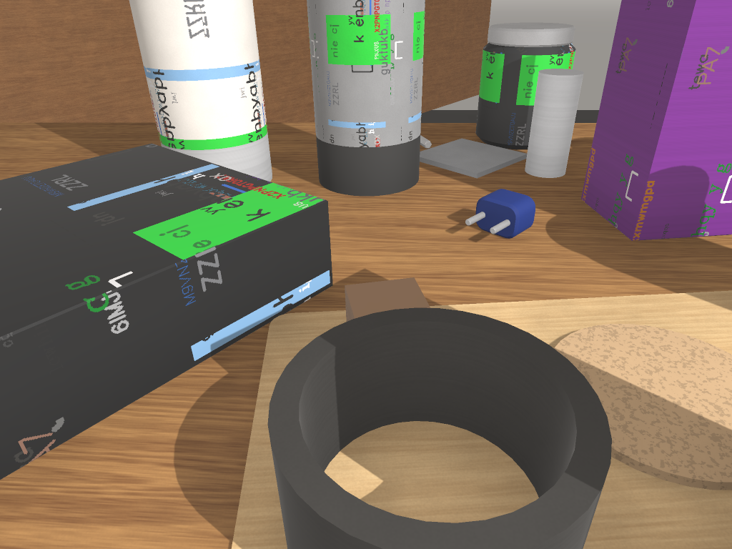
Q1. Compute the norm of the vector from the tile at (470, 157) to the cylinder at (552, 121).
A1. 3.3 in

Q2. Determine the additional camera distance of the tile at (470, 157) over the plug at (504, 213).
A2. 5.8 in

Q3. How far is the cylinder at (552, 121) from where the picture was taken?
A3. 16.6 in

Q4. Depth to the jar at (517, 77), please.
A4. 18.9 in

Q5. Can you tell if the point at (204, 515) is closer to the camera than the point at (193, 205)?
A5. Yes

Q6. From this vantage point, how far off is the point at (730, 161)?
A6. 12.4 in

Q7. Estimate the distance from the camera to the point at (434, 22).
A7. 161.5 in

